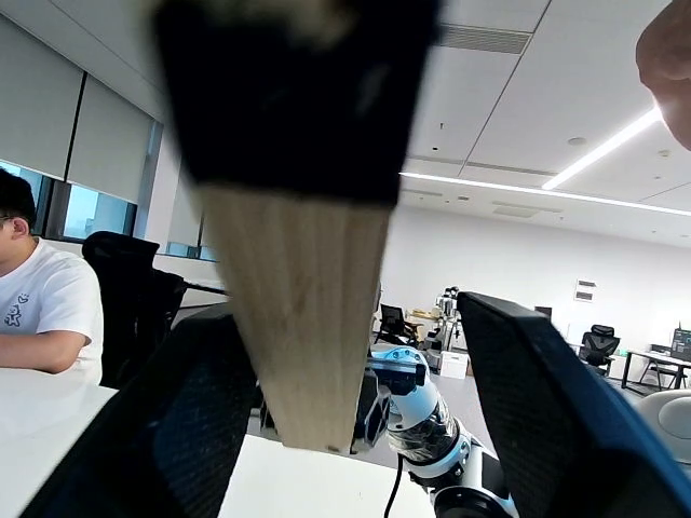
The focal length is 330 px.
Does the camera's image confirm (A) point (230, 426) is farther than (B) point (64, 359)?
No

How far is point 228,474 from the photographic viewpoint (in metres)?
0.074

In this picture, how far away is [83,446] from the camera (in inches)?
1.84

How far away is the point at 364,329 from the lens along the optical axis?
0.067 m

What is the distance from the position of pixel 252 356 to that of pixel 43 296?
1159mm

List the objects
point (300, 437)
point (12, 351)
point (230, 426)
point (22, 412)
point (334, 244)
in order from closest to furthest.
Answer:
1. point (334, 244)
2. point (230, 426)
3. point (300, 437)
4. point (22, 412)
5. point (12, 351)

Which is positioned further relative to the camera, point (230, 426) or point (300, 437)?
point (300, 437)

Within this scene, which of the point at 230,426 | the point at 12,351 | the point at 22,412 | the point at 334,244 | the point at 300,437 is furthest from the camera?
the point at 12,351

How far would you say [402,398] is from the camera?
0.857ft

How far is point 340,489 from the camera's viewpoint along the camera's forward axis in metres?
0.546

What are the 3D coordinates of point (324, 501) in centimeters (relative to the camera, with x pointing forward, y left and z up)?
(51.3, 5.1, -34.6)

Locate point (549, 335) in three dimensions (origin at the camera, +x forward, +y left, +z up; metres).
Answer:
(0.062, -0.036, -0.010)

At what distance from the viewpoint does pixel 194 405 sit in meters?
0.058

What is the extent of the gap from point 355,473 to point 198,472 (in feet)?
2.051

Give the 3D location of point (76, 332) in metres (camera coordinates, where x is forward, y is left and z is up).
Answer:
(0.864, 0.742, -0.140)

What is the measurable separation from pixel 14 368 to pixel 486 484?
1.052 metres

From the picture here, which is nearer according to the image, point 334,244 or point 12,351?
point 334,244

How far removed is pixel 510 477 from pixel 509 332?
0.029 meters

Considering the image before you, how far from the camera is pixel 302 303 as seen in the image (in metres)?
0.061

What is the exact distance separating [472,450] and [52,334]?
102.1 cm

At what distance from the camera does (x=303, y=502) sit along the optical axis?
1.649 ft

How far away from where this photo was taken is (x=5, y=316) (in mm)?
869

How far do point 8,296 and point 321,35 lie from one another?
1.261 metres
